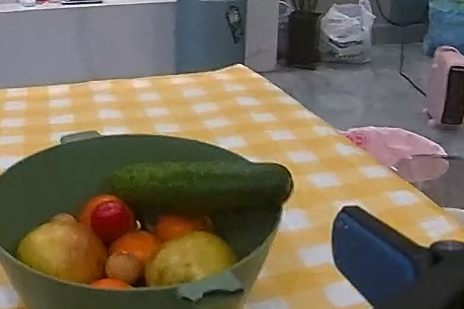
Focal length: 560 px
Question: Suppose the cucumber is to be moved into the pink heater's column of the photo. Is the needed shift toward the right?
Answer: Yes.

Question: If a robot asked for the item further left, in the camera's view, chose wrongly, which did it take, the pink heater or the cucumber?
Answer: The pink heater.

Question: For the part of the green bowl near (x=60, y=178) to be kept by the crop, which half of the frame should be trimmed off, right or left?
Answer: Right.

